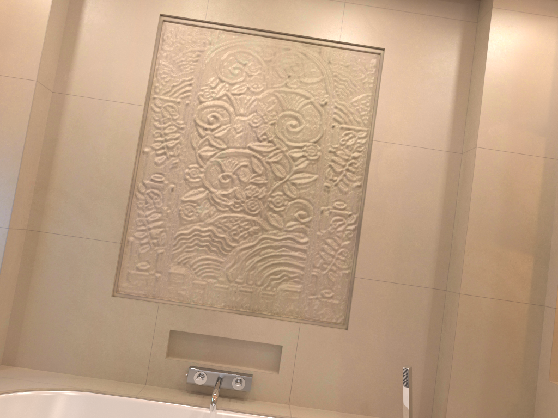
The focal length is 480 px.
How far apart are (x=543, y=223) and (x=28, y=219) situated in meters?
2.27

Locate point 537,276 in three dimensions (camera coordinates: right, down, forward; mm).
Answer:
(1106, 288, 2071)

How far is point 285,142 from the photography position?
226 centimetres

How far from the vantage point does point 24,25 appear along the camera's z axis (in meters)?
2.09

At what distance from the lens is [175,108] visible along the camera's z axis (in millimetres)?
2257

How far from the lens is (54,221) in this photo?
2.17 metres

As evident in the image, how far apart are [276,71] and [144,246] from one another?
40.2 inches

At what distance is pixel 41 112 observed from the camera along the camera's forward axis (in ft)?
7.06

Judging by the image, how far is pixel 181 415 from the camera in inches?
77.4

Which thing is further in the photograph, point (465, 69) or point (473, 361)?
point (465, 69)

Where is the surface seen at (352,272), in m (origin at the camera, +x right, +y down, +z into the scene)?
(0.34, 0.29, 2.21)

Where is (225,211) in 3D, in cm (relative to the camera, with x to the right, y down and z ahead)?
(-25, 1, 223)

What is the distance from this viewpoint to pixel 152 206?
7.29 ft

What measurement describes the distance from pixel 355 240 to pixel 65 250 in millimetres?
1314

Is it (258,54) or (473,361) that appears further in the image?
(258,54)

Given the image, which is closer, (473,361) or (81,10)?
(473,361)

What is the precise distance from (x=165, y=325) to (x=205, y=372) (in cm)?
27

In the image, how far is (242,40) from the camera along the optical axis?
7.52 ft

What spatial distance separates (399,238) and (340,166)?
430 mm

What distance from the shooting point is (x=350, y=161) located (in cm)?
227

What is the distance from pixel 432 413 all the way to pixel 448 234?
80cm
